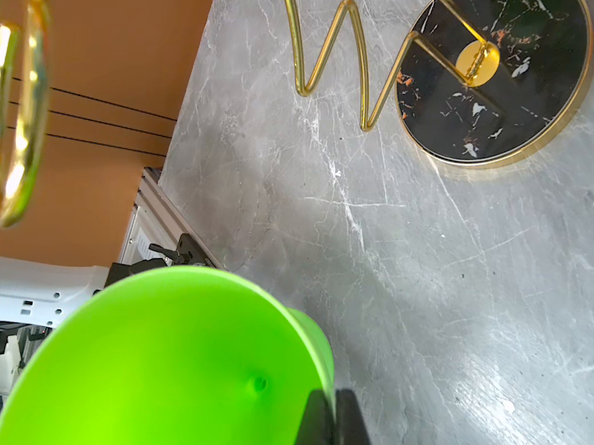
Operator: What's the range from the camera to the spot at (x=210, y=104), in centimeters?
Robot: Maybe 62.0 centimeters.
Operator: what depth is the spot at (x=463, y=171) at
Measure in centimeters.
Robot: Maybe 31.3 centimeters.
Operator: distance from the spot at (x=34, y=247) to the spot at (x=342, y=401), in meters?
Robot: Just about 0.806 meters.
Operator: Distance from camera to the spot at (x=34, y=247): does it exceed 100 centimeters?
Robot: no
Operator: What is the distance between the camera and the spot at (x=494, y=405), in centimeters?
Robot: I'd estimate 29.1 centimeters.
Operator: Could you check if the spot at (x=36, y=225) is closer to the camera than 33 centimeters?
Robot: no
